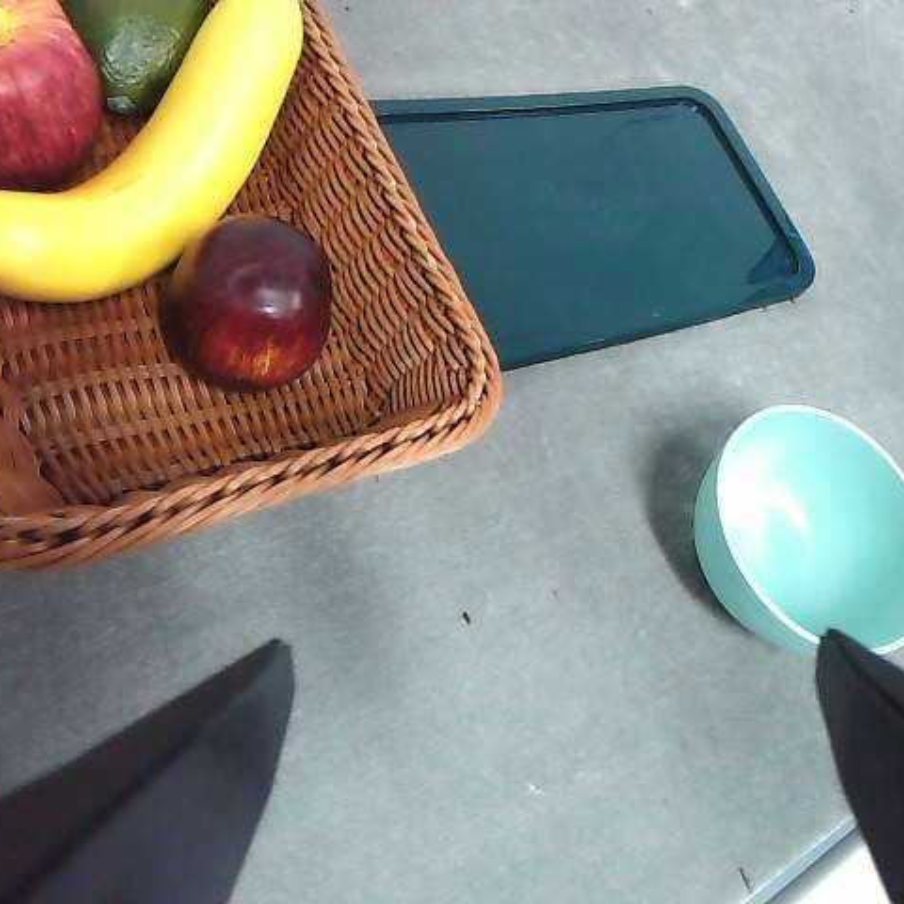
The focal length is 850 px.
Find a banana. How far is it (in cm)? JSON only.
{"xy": [81, 243], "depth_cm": 30.4}
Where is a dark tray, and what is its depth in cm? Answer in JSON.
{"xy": [605, 217], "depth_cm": 48.9}
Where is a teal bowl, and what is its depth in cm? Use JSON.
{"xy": [814, 535], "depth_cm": 45.2}
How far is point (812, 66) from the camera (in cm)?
65.8
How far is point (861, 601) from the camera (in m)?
0.416
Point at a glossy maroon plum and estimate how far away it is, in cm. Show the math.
Position in the image: (245, 315)
Edges: (221, 384), (280, 223)
Apparent size = √((280 - 221)² + (384 - 223)²) = 171 px
Physical size ≈ 6.4 cm
Distance from the camera = focal length × physical size / apparent size = 850 × 6.4 / 171 = 31.8 cm
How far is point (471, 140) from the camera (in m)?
0.473
